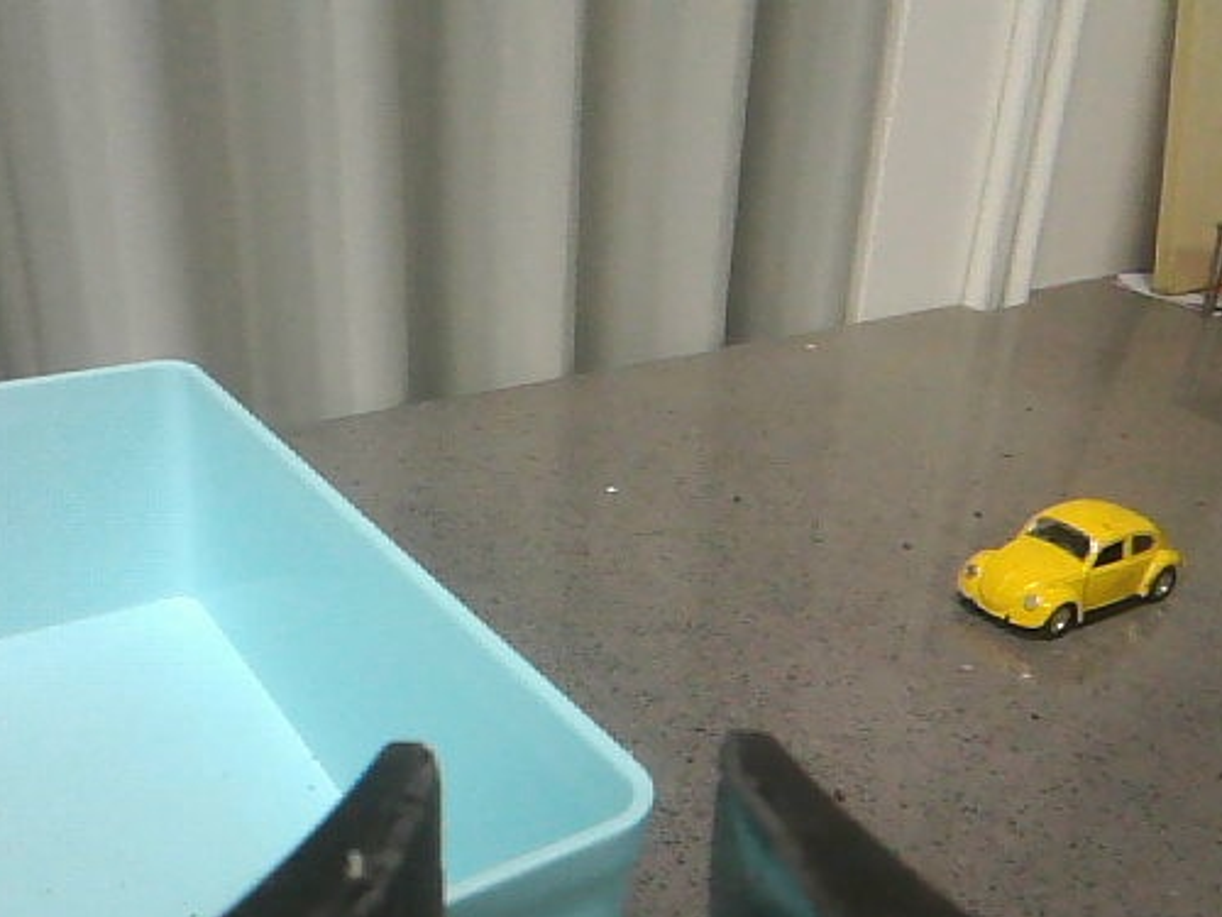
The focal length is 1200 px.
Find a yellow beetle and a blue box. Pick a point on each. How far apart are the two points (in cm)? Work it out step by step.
Yellow beetle: pixel (1081, 556), depth ≈ 51.5 cm
Blue box: pixel (103, 646), depth ≈ 45.5 cm
Gap across the image ≈ 39.4 cm
Depth gap = 51.5 − 45.5 = 6.0 cm
Distance = √(gap across the image² + depth gap²) = √(39.4² + 6.0²) = 39.9 cm
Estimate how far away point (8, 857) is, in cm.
35.8
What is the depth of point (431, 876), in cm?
9.7
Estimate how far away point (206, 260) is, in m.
0.66
